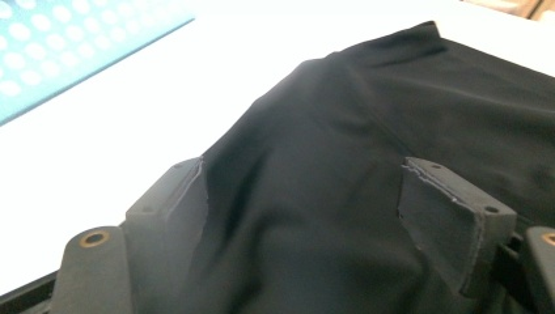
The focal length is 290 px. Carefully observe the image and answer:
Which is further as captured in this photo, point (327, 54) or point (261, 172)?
point (327, 54)

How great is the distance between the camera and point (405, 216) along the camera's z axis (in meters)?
0.091

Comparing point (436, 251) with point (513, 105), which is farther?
point (513, 105)

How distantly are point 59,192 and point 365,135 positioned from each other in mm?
206

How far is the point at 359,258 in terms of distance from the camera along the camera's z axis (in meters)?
0.150

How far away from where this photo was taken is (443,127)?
0.196 metres

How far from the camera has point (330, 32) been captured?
0.270 meters

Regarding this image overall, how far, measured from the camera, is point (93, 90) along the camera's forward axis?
240mm

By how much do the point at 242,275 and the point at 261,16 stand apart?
9.95 inches

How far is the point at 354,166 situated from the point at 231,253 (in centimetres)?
9.1

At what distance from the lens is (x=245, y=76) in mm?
239

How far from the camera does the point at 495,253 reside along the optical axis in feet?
0.214

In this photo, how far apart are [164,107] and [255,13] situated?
150 mm

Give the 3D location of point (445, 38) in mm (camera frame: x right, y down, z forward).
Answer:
(152, -107, 255)

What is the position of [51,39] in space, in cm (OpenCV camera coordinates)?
(-16.8, -8.7, 21.1)

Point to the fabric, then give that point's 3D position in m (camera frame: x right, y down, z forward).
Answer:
[393,98], at (0.088, -0.044, 0.215)

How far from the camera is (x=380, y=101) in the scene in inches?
8.42

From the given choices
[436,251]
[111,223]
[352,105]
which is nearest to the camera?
[436,251]
